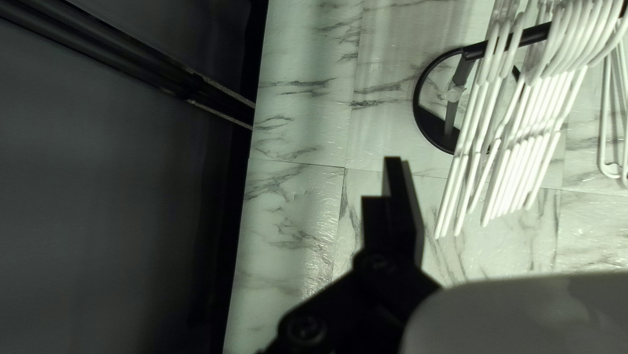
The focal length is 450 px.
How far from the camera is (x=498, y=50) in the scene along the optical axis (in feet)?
1.03

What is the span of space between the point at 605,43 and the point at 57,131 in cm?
53.3

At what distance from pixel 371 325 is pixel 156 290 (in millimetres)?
672

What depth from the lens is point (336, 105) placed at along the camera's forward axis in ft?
2.31

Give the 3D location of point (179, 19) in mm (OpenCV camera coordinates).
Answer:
(-200, -236, 708)

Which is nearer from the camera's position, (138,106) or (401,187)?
(401,187)

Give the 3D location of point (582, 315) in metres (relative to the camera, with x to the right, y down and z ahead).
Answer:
(0.044, 0.023, 0.073)

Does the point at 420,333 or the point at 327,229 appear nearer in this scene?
the point at 420,333

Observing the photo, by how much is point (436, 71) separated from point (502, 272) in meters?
0.30

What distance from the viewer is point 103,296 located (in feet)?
1.98

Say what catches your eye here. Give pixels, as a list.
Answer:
- hanging hangers (530, 139)

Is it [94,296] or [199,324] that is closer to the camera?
[94,296]

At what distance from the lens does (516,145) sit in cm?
38.8

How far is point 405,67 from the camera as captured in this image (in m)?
0.68

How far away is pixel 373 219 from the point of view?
0.13m

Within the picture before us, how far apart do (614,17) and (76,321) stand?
61.9 cm

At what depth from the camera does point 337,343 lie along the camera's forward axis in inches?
3.86

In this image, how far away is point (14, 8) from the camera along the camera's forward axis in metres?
0.46
